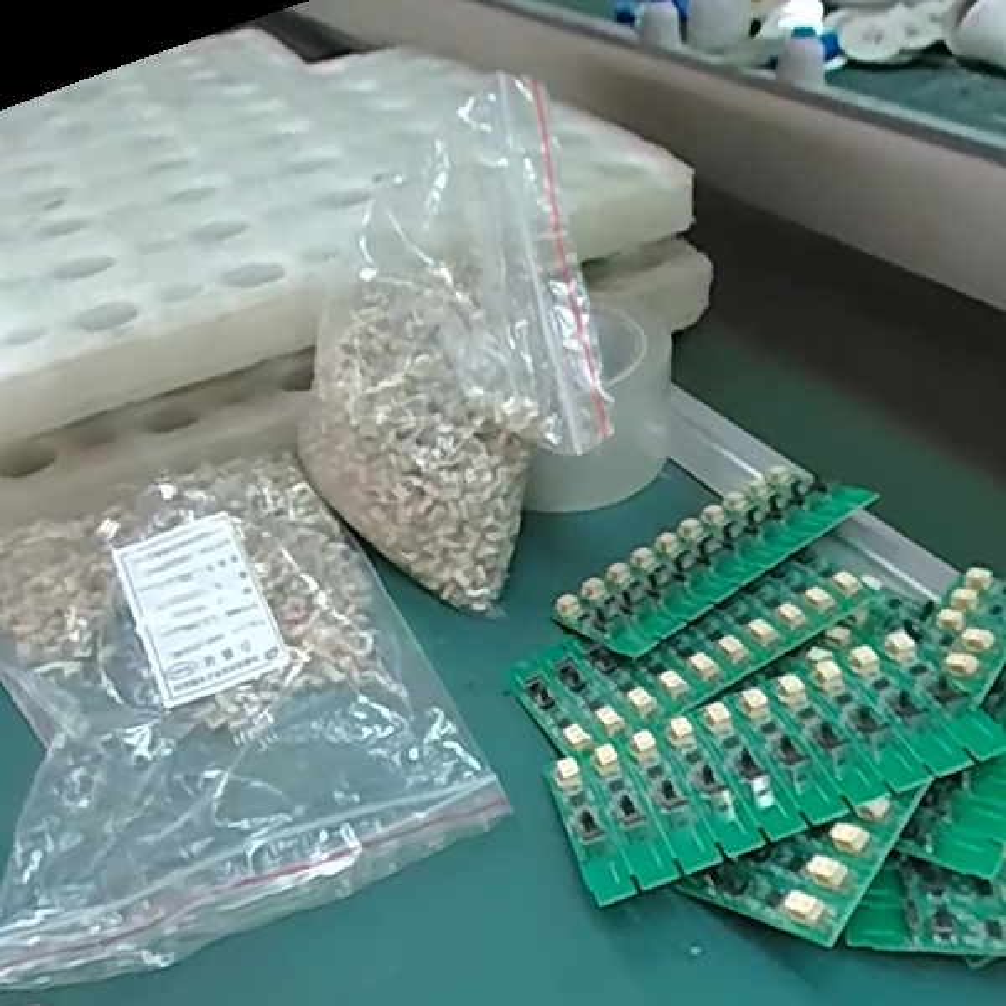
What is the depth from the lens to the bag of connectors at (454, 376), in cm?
40.4
